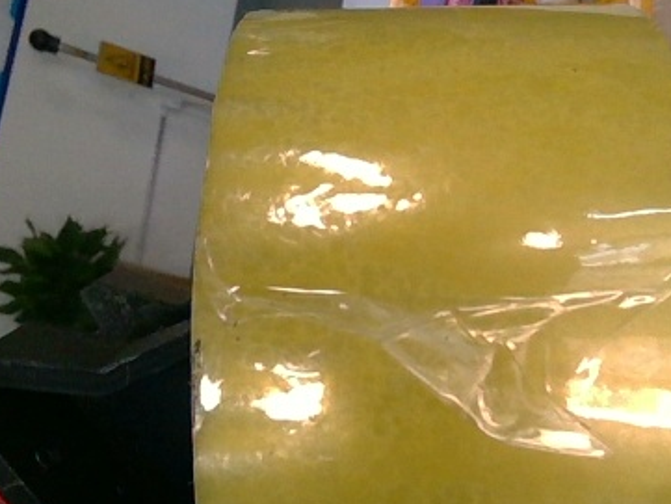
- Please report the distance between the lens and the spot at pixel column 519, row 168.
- 2.7 inches
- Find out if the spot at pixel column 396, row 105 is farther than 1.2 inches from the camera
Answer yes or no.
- Yes
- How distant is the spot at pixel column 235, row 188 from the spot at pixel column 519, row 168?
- 1.0 inches
